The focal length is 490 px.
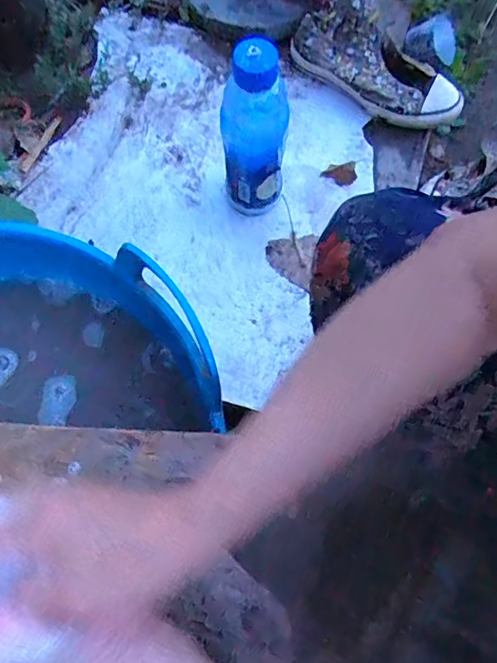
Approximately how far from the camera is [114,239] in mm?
625

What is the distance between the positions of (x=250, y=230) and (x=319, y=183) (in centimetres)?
11.3

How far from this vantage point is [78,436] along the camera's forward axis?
0.375 metres

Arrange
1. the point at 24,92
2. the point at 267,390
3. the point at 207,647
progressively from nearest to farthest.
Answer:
the point at 207,647 → the point at 267,390 → the point at 24,92

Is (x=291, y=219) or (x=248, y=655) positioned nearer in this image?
(x=248, y=655)

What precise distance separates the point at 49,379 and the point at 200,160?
1.202 ft

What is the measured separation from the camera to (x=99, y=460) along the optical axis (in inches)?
14.15

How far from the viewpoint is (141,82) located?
69.4 centimetres

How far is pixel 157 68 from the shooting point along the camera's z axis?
706 mm

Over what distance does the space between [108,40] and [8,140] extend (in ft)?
0.682

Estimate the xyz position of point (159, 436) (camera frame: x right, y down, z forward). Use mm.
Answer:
(-65, 76, 357)

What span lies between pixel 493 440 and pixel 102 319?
0.324 m

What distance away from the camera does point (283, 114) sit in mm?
500

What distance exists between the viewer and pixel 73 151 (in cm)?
66.1

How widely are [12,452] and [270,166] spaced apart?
37.3 centimetres

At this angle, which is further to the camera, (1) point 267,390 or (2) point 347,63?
(2) point 347,63

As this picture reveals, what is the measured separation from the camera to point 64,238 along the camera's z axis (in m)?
0.402

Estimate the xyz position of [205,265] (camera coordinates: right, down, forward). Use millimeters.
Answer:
(-54, -81, 613)

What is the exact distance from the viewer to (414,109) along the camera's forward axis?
65.5 cm

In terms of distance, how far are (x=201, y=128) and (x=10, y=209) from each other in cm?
27.5

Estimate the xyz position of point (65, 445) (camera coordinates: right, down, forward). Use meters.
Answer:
(-0.139, 0.086, 0.375)

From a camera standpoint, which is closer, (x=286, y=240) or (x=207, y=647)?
(x=207, y=647)

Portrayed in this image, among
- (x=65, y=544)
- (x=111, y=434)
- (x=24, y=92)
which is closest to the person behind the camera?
(x=65, y=544)
